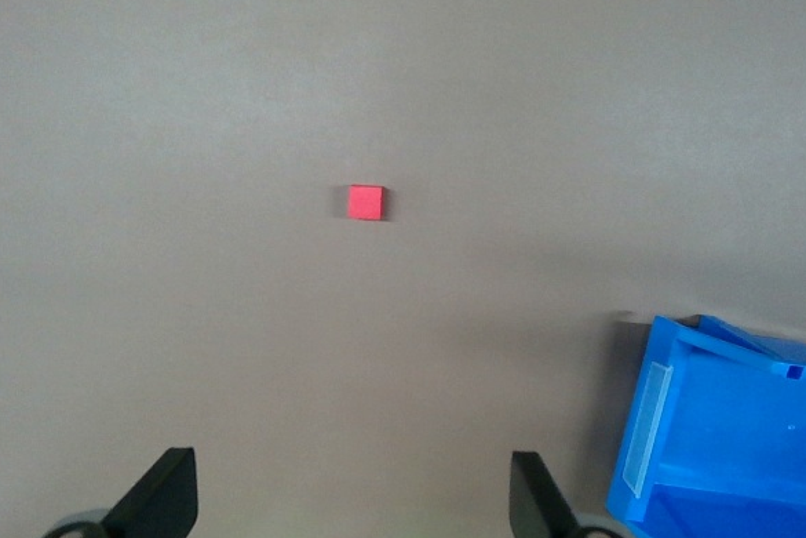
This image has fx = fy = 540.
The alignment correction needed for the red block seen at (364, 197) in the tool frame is 0.016m left and 0.117m up.
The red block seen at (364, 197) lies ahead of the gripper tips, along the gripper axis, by 0.418m.
